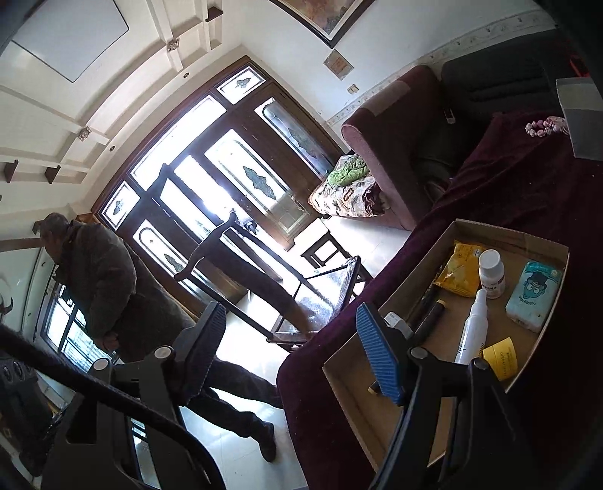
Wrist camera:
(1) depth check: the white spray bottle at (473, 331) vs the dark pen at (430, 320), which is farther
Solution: the dark pen
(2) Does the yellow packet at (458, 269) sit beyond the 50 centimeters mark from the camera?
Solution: no
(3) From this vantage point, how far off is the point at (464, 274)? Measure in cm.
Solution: 21.0 centimeters
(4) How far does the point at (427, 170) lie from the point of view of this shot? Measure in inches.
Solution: 42.2 inches
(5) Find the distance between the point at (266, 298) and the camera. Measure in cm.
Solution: 103.9 centimeters
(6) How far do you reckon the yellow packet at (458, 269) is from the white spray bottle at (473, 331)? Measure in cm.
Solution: 8.5 centimeters
